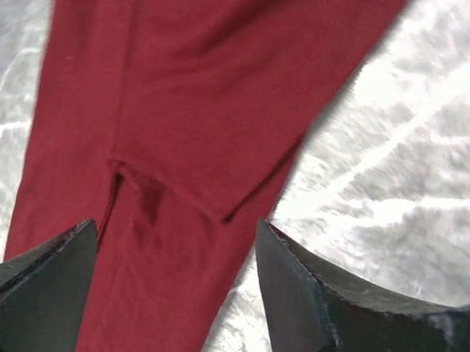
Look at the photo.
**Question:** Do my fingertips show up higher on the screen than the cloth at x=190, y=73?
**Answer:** no

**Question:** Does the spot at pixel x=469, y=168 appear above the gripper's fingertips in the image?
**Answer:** yes

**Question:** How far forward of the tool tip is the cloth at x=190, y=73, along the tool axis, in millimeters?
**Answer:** 126

